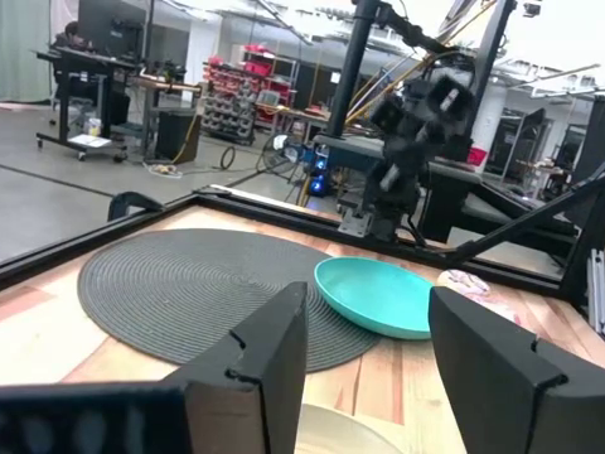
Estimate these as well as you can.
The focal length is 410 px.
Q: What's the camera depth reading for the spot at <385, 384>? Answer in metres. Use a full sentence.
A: Measured from the camera, the spot at <385, 384> is 0.389 m away.
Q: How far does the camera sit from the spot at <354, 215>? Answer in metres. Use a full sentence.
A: Measured from the camera, the spot at <354, 215> is 0.815 m away.
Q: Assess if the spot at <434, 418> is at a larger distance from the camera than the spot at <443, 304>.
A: yes
